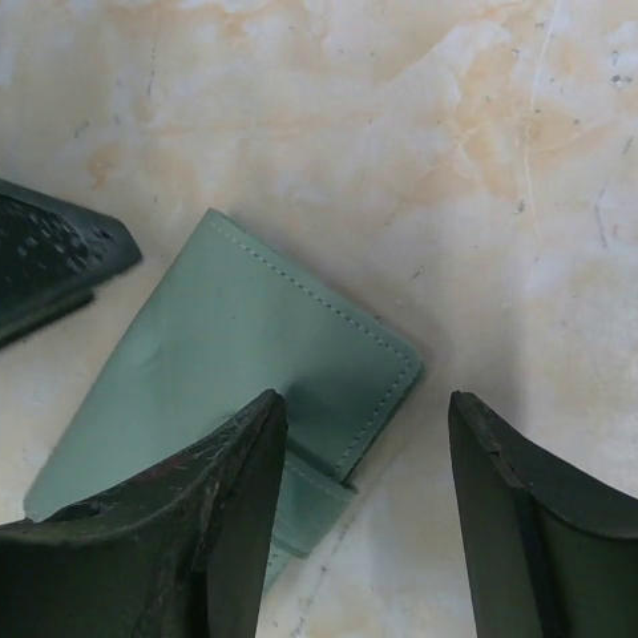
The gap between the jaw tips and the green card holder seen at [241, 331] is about 40 millimeters.
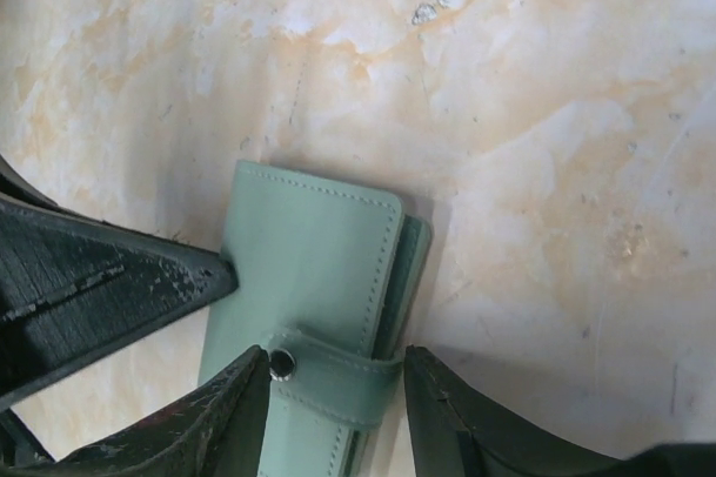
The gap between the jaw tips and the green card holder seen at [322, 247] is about 33 millimeters.
